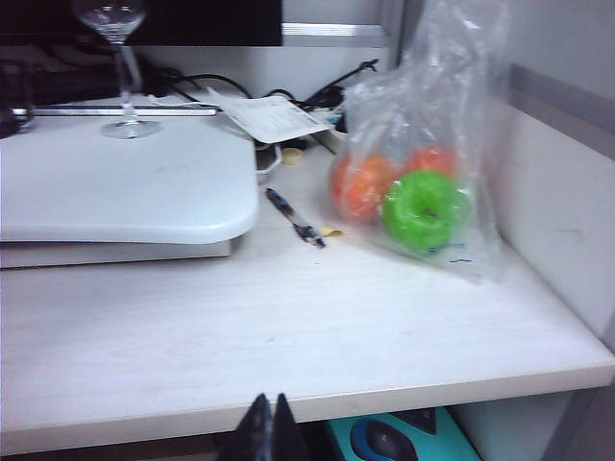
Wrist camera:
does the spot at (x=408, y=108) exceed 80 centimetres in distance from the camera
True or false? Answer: False.
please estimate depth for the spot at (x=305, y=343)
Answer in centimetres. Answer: 33.3
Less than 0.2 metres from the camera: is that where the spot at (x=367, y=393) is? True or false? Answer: False.
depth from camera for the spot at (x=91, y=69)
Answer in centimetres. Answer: 67.4
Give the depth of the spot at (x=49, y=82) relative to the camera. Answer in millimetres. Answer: 638
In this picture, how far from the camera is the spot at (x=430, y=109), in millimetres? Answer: 381
